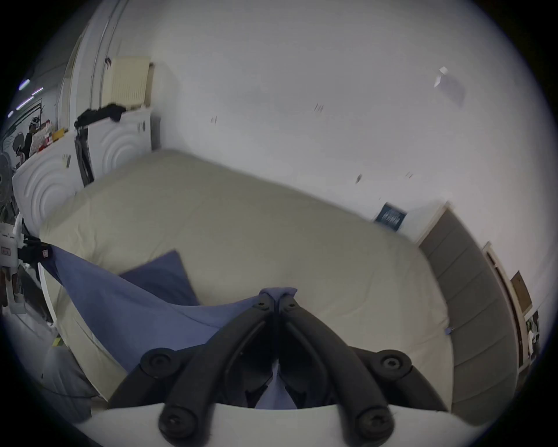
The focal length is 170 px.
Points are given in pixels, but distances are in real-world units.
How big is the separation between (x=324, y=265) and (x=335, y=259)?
2.40 inches

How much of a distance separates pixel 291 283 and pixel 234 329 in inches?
16.04

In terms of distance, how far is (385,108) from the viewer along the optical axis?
1.931 feet

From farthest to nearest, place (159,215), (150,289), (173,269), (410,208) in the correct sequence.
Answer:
(410,208), (159,215), (173,269), (150,289)

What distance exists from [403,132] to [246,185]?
2.941ft

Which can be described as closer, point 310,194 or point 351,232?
point 351,232

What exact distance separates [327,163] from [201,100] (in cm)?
94.4

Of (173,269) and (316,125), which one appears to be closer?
(173,269)

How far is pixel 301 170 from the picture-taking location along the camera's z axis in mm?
928

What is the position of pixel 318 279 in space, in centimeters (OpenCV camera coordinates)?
(12.3, 17.1, 48.4)

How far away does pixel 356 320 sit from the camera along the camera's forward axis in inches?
15.35

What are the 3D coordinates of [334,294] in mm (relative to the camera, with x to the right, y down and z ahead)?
(165, 211, 450)

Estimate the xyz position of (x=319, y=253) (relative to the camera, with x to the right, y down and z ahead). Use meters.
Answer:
(0.145, 0.104, 0.574)

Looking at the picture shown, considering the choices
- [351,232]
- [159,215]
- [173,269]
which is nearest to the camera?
[173,269]

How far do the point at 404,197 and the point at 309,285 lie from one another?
0.81 m

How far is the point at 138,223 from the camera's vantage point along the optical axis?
45.7 cm

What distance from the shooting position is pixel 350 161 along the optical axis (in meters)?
0.81

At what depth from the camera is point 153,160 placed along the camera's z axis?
0.84 meters

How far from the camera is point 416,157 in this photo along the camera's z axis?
2.151ft

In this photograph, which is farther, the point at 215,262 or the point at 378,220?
the point at 378,220

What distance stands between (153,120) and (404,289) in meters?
2.09

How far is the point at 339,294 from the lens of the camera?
1.483ft

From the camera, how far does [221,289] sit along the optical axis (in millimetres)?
388
